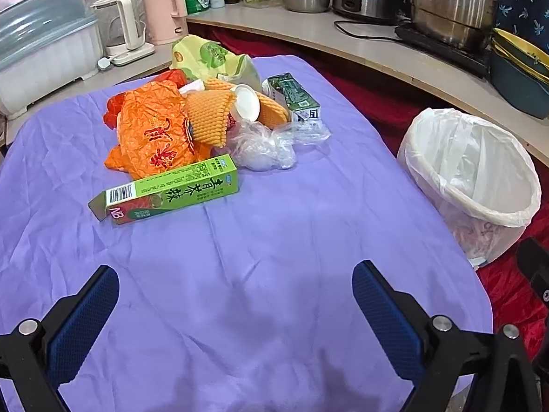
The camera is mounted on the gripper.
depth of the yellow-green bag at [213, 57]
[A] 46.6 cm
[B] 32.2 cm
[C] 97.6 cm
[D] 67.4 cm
[A] 46.6 cm
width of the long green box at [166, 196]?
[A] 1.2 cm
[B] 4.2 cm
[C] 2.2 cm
[B] 4.2 cm
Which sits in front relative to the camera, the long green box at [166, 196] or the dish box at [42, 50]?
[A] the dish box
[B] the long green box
[B] the long green box
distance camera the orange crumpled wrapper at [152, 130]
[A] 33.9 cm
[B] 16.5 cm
[A] 33.9 cm
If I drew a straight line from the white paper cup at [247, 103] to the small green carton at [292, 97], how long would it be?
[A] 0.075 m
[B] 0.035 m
[A] 0.075 m
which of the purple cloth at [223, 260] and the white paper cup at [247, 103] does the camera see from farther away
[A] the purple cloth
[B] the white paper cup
[B] the white paper cup
